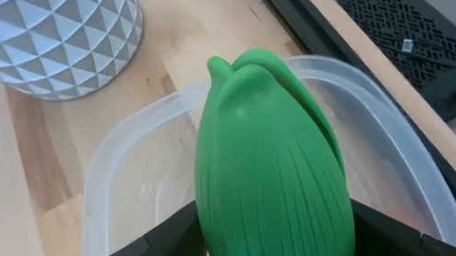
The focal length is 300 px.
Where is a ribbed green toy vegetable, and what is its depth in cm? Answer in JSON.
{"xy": [272, 174], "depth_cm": 7.2}
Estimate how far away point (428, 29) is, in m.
0.49
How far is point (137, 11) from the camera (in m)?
0.23
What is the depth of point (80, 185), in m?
0.21
